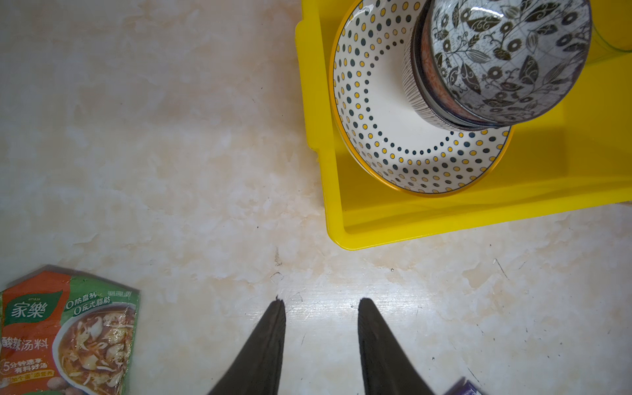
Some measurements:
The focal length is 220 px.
Question: In the actual world, the point at <446, 188> is how far from the point at <224, 68> in cm? Round it. Use a full sentence.
Answer: From the point at <446, 188> to the point at <224, 68> it is 27 cm.

Question: How far off is the point at <224, 68> from whoever took this picture in cm? Round it. Answer in a sentence.
Answer: The camera's distance to the point at <224, 68> comes out to 25 cm.

Question: So how far is the point at <226, 337> from the point at <417, 260> in cm? Round it. Use a full sentence.
Answer: The actual distance between the point at <226, 337> and the point at <417, 260> is close to 25 cm.

Question: how far the point at <556, 264> from the point at <541, 23>
(Unit: cm) Round it. Use a full sentence.
Answer: The distance from the point at <556, 264> to the point at <541, 23> is 30 cm.

Question: distance camera the point at <417, 260>
(Unit: cm) Round it. Use a full sentence.
Answer: Measured from the camera, the point at <417, 260> is 28 cm away.

